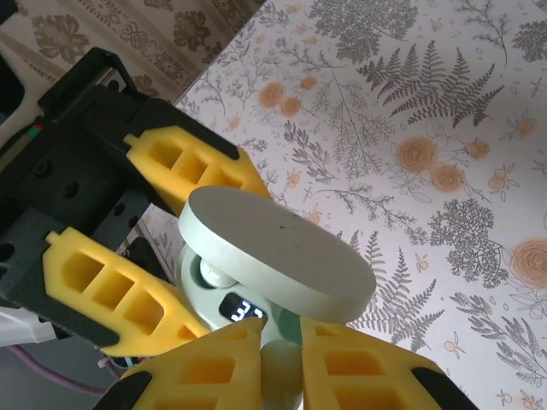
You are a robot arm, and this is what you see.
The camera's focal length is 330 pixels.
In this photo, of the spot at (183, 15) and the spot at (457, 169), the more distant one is the spot at (183, 15).
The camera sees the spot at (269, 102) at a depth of 47 centimeters.
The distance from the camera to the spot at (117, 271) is 10 centimeters.
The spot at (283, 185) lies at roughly 42 centimeters from the camera.
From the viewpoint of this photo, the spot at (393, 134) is 37 centimeters away.
